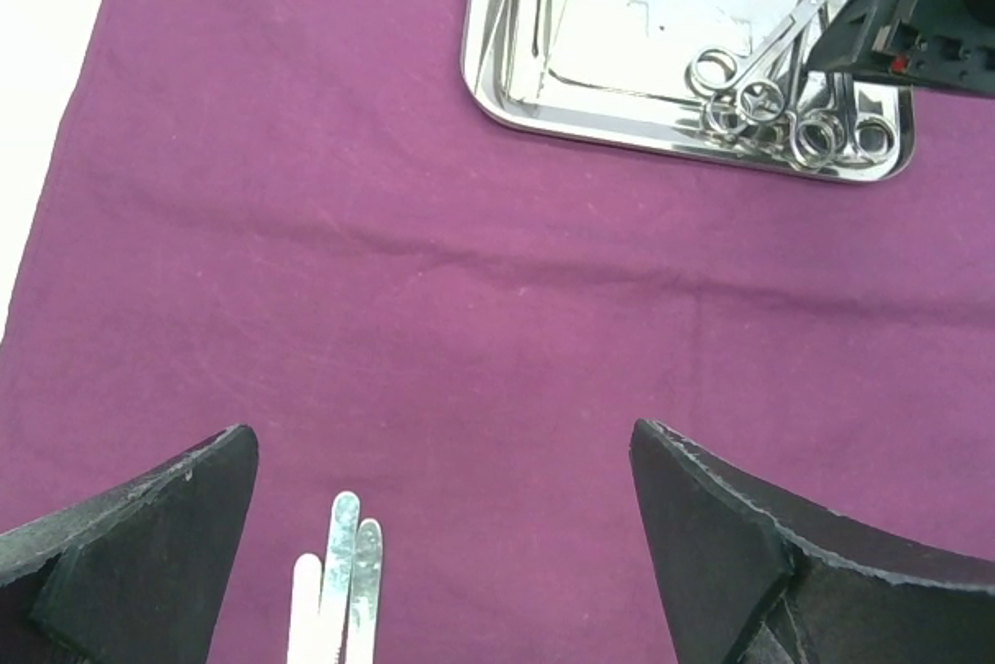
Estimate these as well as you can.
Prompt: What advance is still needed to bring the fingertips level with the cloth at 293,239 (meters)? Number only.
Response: 0.146

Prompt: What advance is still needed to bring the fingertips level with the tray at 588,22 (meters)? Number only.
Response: 0.269

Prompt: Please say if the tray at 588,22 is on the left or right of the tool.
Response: right

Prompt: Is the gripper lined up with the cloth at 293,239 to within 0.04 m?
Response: No.

